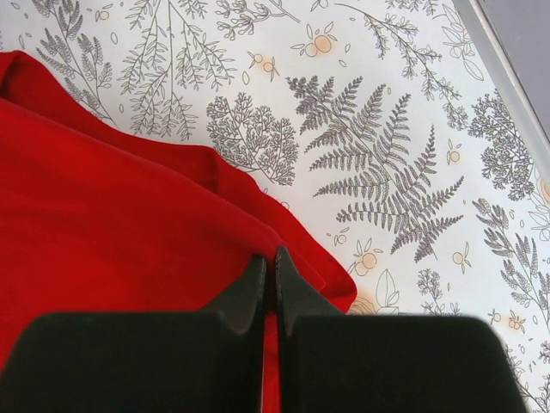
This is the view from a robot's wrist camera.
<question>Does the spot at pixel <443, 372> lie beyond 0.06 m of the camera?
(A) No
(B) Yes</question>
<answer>A</answer>
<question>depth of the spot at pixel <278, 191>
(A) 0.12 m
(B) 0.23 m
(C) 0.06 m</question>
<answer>B</answer>
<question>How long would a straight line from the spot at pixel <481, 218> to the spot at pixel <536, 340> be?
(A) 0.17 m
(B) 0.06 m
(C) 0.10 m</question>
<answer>C</answer>
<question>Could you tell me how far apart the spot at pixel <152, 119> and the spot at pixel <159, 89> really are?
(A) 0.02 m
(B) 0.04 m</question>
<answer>A</answer>
